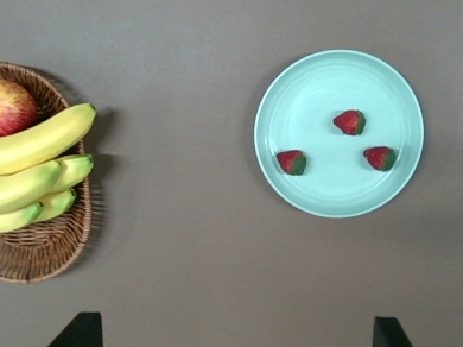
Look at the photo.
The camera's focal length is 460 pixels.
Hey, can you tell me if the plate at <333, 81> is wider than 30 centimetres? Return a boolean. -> false
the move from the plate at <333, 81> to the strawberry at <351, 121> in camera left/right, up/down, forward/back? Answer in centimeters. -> 1.9 centimetres to the right; 5.0 centimetres down; 1.9 centimetres back
